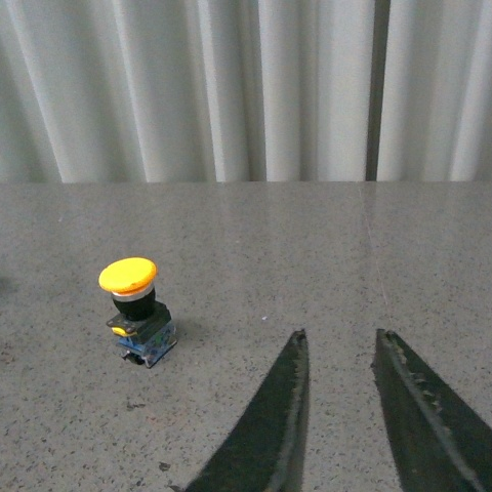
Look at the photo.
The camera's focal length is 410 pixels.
please estimate depth for the yellow button located at (135,309)
In cm, please. Roughly is fine. Roughly 29 centimetres.
Lateral offset, tool tip to the yellow button located at (135,309)? In cm, please. Roughly is fine. Left: 12 centimetres.
